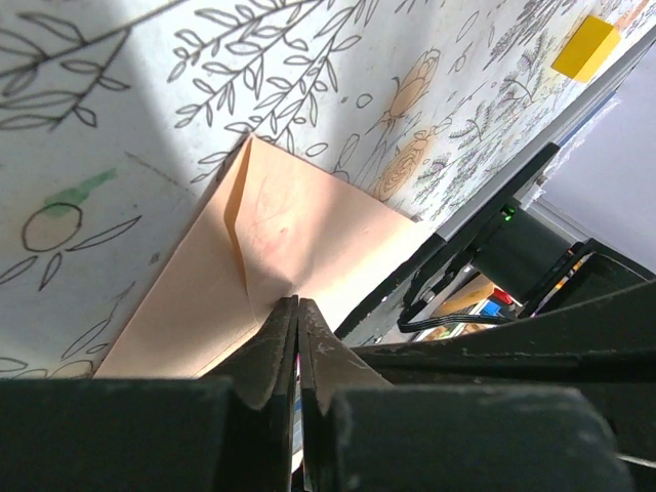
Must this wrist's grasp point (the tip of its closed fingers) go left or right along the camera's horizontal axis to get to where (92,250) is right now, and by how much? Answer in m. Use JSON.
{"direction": "left", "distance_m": 0.026}

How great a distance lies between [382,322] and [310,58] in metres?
0.29

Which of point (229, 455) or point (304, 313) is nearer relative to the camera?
point (229, 455)

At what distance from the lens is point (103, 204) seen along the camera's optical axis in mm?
62

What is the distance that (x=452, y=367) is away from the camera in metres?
0.13

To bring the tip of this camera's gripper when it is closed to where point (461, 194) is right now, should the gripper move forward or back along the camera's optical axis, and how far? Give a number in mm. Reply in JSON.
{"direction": "forward", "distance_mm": 117}

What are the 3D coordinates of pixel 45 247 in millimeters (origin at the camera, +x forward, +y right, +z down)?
(59, -39, 0)

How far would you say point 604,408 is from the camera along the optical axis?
11.0cm

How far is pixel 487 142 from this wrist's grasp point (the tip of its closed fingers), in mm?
136

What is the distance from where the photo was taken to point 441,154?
176 mm

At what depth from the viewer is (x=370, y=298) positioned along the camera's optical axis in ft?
0.95

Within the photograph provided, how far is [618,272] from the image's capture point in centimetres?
31.7

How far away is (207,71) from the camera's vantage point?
0.06 m

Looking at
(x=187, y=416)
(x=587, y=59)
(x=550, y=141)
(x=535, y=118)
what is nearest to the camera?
(x=187, y=416)

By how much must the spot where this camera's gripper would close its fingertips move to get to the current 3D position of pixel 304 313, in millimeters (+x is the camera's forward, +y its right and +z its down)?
(-24, 4, -1)

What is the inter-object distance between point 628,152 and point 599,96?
188mm

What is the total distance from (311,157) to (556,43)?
0.503 feet

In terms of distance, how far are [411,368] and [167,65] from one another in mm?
114

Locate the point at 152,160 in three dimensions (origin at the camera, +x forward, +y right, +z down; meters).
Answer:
(0.064, -0.026, -0.013)

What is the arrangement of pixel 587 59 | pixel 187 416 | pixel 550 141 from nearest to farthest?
pixel 187 416
pixel 587 59
pixel 550 141

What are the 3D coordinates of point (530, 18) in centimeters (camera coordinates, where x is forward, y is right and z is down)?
(14.9, 6.7, -7.5)

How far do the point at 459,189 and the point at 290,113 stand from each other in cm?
18.5

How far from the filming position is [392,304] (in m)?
0.33

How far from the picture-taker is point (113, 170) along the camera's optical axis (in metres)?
0.06

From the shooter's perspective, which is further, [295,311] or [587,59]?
[587,59]
